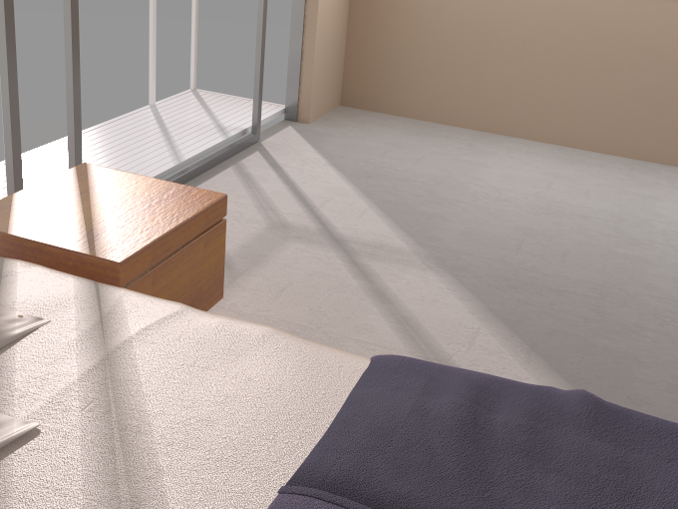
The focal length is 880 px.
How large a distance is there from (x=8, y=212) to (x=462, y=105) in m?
3.92

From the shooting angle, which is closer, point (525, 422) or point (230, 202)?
point (525, 422)

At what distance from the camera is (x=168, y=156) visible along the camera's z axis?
4.73m

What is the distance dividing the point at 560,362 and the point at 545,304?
465mm

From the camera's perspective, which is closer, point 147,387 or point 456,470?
point 456,470

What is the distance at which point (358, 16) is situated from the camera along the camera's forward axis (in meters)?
6.02

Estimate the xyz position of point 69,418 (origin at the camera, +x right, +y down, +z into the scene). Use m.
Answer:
(-0.52, 0.32, 1.73)

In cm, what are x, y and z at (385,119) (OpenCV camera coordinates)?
(32, -93, 607)

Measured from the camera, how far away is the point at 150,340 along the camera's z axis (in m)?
2.02

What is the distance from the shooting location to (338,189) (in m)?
4.71

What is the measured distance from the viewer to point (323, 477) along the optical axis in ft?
5.29

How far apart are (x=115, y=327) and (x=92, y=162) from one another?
8.77 feet

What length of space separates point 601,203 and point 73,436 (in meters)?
3.80

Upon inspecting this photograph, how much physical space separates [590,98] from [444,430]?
439 cm

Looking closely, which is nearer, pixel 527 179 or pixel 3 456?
pixel 3 456

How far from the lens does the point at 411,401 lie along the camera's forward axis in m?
1.84

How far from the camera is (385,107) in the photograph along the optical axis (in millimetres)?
6187

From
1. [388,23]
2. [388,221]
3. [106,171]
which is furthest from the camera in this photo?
[388,23]

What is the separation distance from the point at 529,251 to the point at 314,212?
3.48ft

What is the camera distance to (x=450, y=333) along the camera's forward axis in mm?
3360

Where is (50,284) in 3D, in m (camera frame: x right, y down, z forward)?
(-0.72, 0.08, 2.22)

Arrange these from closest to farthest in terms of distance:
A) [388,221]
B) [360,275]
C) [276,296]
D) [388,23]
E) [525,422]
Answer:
[525,422] → [276,296] → [360,275] → [388,221] → [388,23]

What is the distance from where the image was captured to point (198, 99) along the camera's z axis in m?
5.84
